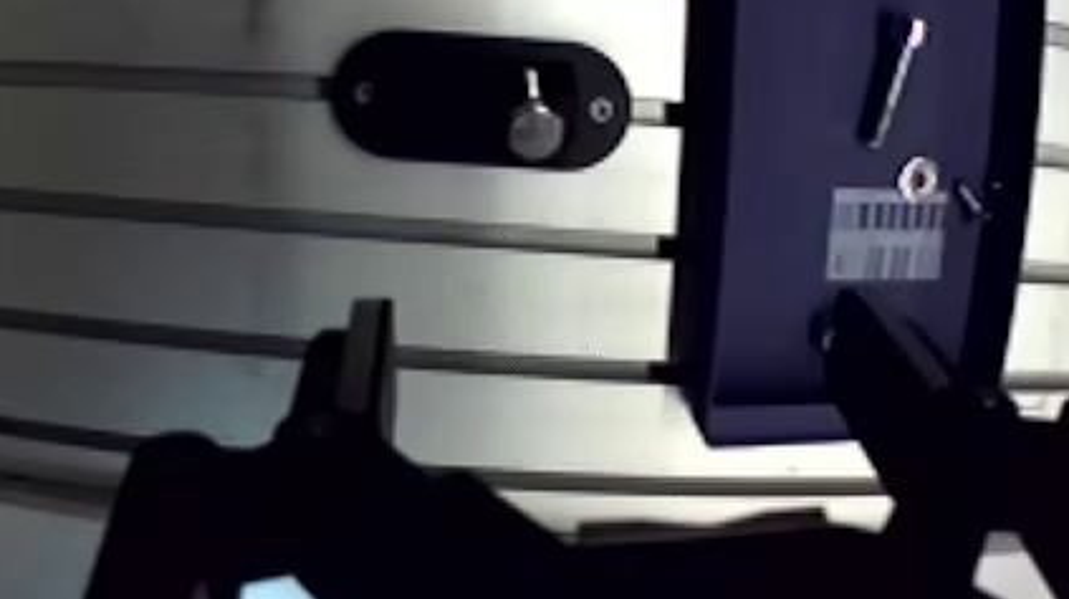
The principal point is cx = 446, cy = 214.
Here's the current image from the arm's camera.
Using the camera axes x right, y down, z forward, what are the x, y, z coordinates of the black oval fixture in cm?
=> (1.2, -3.9, 33.2)
